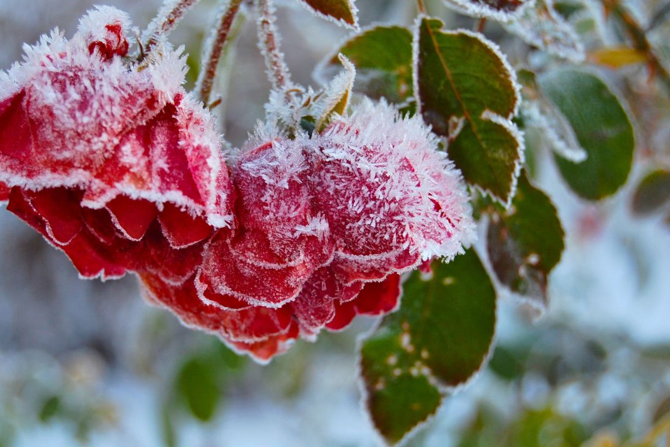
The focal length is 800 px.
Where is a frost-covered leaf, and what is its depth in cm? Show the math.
Position in the image: (427, 344)
Edges: (376, 427), (479, 261)
Apparent size = √((479 − 376)² + (427 − 261)²) = 195 px
Actual size ≈ 5.1 cm
Distance from the camera = focal length × actual size / apparent size = 800 × 5.1 / 195 = 20.9 cm
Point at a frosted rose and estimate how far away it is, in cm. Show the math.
Position in the image: (324, 232)
Edges: (186, 322), (441, 153)
Apparent size = √((441 − 186)² + (322 − 153)²) = 306 px
Actual size ≈ 6.1 cm
Distance from the camera = focal length × actual size / apparent size = 800 × 6.1 / 306 = 15.9 cm
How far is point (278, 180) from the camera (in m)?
0.159
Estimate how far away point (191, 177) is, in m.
0.150
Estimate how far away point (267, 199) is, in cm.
15.9
